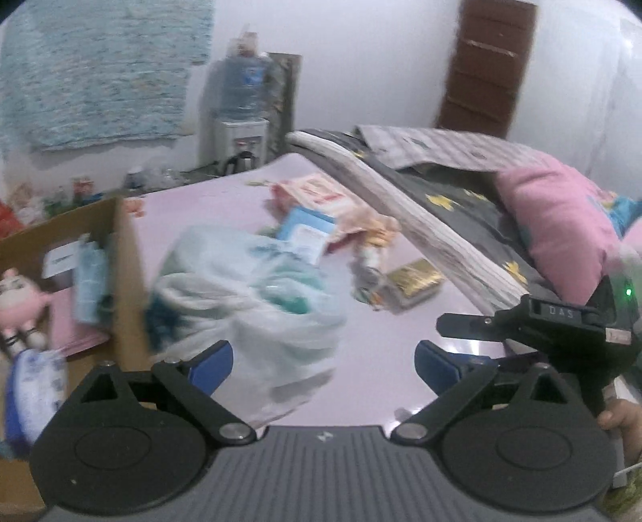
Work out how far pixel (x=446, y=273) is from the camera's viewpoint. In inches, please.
18.6 in
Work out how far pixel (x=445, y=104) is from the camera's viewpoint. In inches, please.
97.2 in
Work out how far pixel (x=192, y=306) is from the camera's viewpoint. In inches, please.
9.5 in
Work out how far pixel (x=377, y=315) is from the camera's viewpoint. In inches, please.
15.2 in
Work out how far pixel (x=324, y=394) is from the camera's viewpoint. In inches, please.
11.5 in
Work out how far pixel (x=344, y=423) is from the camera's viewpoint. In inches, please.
10.6 in
